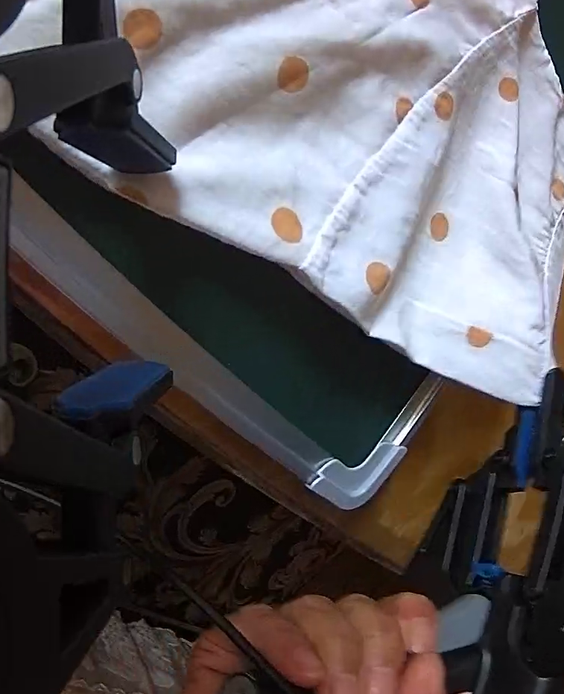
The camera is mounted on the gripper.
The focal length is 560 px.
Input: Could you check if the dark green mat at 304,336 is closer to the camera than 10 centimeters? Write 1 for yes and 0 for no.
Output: 0
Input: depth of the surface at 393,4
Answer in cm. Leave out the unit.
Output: 18
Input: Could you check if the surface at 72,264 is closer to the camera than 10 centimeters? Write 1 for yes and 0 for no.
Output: 0
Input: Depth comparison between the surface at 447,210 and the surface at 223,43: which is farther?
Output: surface at 447,210
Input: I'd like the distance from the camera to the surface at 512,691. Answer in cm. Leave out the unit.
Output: 18
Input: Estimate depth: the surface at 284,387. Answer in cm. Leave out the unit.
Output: 23
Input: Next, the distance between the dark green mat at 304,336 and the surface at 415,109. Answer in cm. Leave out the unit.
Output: 10
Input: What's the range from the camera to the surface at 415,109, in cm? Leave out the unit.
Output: 21
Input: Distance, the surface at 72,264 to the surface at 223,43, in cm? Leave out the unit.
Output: 8
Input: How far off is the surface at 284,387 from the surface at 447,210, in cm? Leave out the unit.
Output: 11
